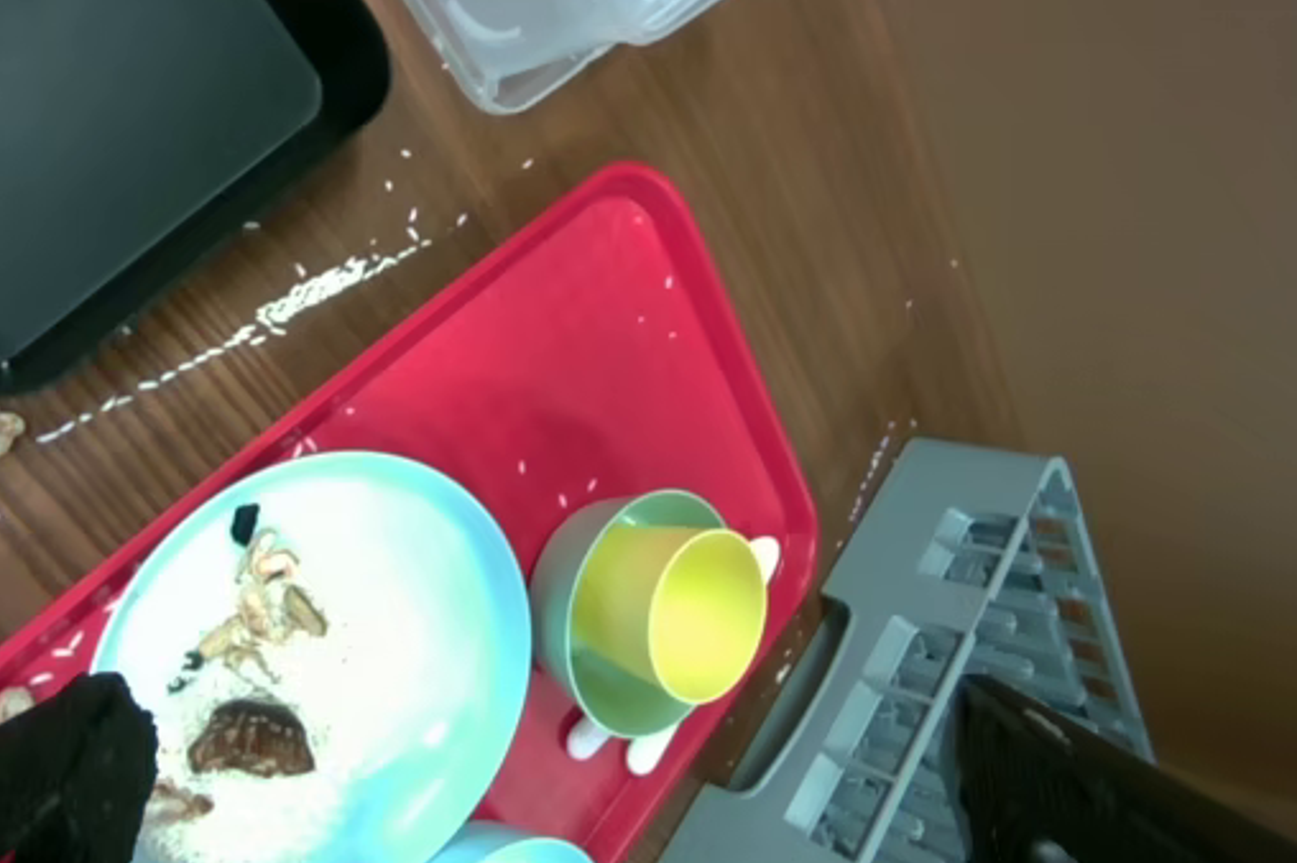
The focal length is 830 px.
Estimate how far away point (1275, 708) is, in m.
0.794
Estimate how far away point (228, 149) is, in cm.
30.4
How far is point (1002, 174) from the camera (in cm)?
60.6
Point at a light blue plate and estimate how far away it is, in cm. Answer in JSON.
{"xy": [389, 532], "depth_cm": 34.3}
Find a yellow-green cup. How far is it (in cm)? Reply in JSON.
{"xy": [652, 634], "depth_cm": 33.2}
